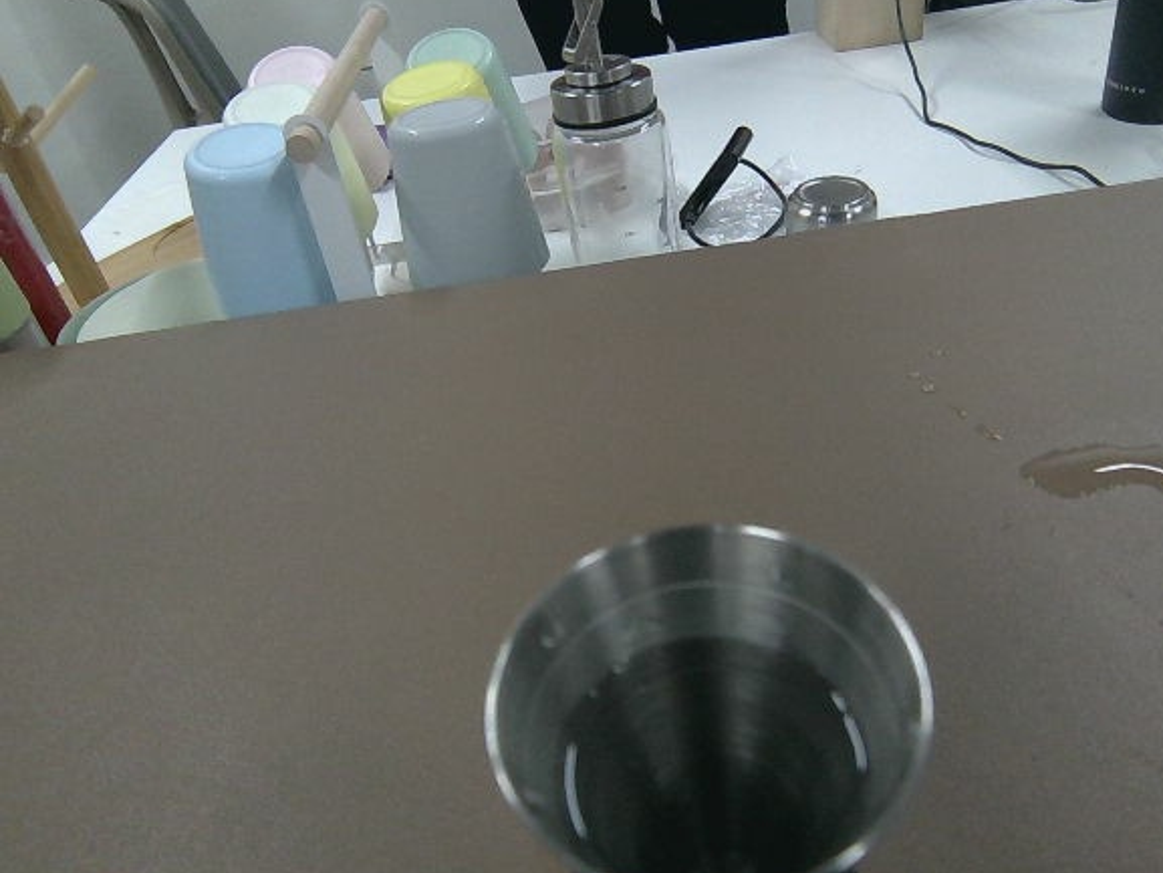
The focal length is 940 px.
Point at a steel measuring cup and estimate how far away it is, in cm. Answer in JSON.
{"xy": [710, 728], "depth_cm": 13.3}
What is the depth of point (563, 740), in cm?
11.9
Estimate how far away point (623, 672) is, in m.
0.125
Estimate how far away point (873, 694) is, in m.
0.114
